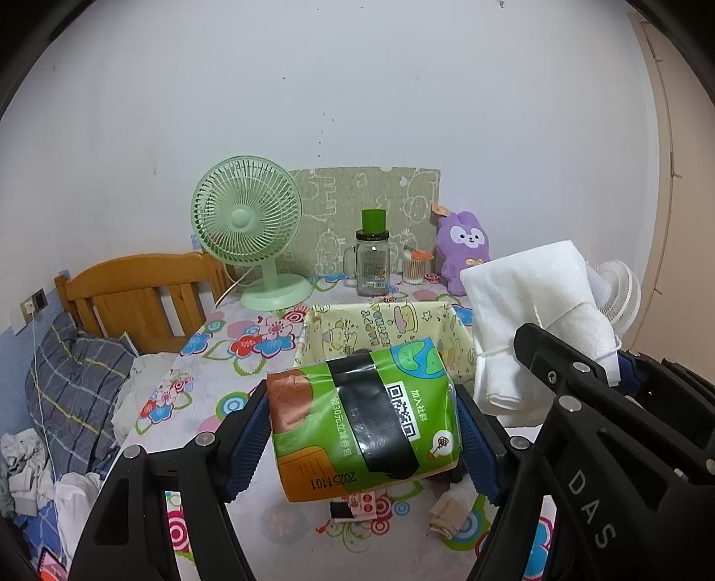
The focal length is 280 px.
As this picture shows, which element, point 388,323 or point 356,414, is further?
point 388,323

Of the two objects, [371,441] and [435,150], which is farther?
[435,150]

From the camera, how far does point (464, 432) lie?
0.297 feet

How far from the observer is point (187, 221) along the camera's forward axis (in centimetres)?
62.2

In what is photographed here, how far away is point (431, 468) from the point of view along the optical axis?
0.088m

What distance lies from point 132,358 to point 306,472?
0.963 metres

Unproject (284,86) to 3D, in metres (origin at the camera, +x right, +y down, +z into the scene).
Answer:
(-0.185, -0.549, 0.480)

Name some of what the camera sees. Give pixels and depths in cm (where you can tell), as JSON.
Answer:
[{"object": "green desk fan", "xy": [248, 228], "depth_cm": 43.8}, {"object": "green lid", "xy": [374, 221], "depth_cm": 54.3}, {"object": "plaid pillow", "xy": [72, 384]}, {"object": "yellow fabric basket", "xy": [384, 328], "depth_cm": 37.7}, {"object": "cotton swab box", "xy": [415, 265], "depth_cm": 63.8}]

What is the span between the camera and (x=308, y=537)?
0.186m

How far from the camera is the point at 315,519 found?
20.5 cm

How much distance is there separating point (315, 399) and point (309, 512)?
0.201 metres

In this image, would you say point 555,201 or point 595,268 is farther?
point 595,268

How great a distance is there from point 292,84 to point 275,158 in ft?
0.669

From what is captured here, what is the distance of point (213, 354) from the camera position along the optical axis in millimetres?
432

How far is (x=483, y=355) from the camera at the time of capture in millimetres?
132

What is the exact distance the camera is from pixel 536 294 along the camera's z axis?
0.108 metres

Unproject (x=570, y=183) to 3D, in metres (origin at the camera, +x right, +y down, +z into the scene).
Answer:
(0.660, -0.407, 0.602)

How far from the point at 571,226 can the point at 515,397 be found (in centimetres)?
89.1
